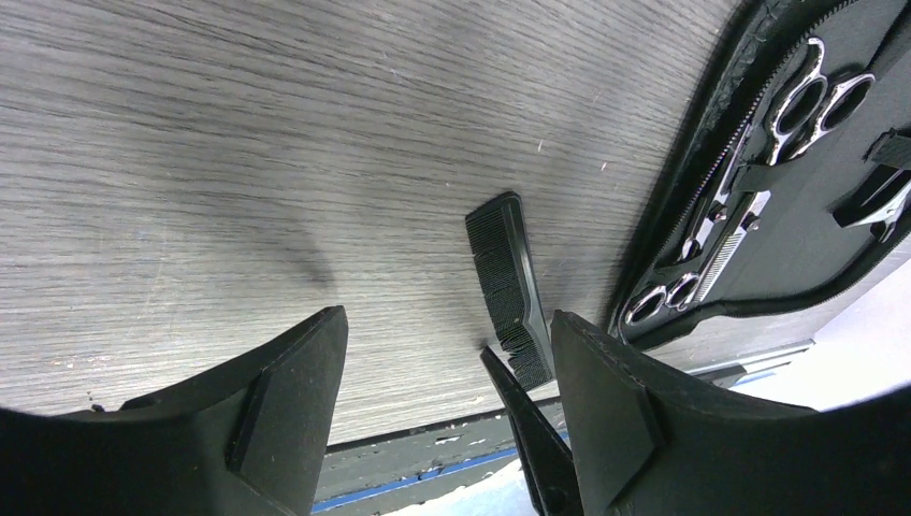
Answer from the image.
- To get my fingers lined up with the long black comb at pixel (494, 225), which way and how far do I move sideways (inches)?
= right: 0.7
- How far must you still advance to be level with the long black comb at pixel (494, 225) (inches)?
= 1.3
